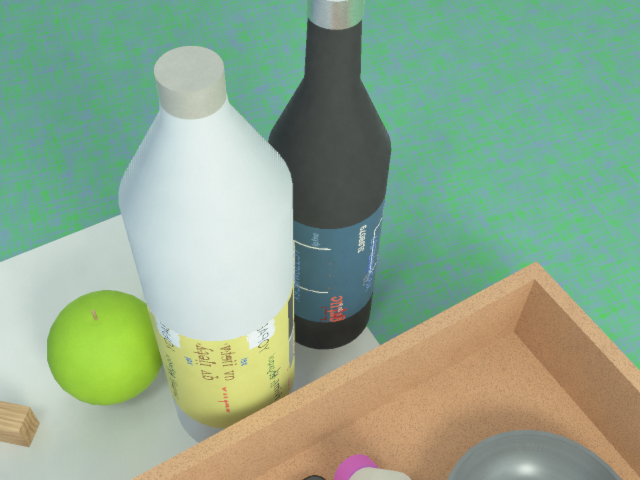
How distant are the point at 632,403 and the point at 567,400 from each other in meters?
0.068

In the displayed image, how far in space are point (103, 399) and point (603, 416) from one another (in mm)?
349

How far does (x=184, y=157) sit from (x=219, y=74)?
0.042 m

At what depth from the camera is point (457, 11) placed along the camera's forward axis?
0.880 metres

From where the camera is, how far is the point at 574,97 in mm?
799

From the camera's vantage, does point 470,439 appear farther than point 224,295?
Yes

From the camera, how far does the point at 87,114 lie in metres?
0.771

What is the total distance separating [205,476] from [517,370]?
249mm

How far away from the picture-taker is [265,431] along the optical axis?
0.504 m

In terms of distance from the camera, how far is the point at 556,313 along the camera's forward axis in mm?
564

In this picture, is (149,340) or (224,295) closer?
(224,295)

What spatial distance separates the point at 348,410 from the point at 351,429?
0.086ft

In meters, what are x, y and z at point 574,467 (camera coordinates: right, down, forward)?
(0.172, 0.154, 0.543)

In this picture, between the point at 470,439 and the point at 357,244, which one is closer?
the point at 357,244

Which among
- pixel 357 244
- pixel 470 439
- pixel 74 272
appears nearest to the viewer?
pixel 357 244

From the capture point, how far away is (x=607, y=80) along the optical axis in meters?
0.816

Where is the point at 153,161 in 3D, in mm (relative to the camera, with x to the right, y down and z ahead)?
(-77, -36, 370)

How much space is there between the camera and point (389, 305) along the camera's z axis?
2.118 ft

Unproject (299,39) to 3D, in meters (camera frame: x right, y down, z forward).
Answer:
(-0.022, -0.211, 0.846)

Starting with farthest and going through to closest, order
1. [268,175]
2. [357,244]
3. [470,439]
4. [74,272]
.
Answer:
[74,272]
[470,439]
[357,244]
[268,175]

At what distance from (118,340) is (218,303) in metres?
0.153

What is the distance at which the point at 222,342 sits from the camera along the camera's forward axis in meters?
0.444

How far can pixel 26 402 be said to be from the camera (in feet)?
1.922
